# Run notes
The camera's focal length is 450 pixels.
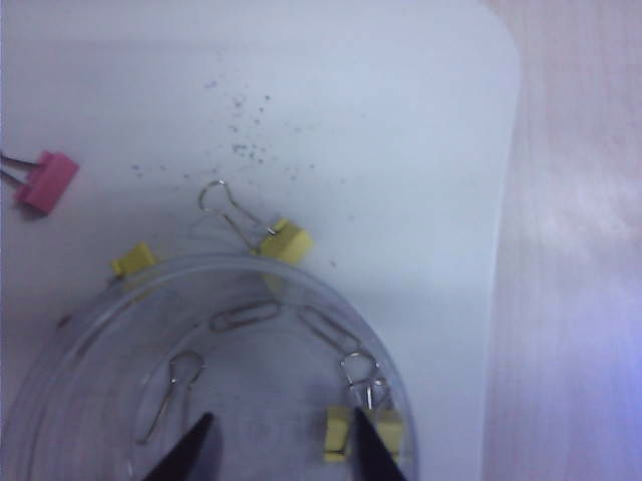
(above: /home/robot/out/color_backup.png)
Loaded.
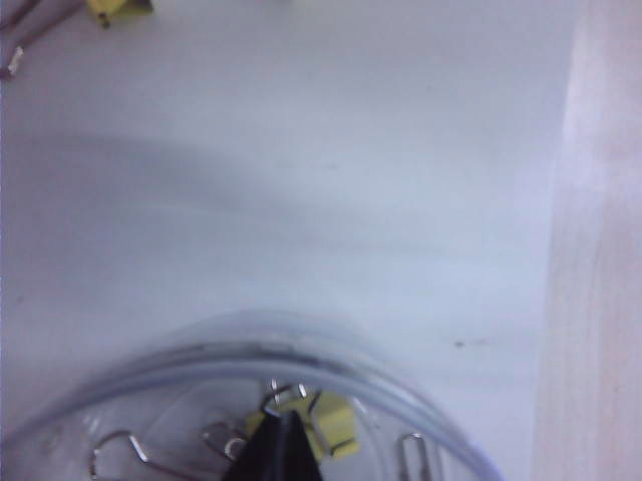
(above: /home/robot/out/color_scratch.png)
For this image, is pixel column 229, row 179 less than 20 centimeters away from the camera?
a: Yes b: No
a
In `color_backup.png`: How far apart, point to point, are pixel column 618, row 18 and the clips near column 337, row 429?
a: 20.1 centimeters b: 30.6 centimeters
b
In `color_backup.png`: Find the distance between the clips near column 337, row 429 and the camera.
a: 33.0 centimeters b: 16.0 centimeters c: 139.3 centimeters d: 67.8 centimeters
b
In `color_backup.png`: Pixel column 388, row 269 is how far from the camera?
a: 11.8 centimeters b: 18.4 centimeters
b
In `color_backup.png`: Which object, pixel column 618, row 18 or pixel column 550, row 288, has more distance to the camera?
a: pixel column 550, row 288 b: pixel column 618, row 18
b
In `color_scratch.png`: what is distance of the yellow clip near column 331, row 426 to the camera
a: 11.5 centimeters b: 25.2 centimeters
a
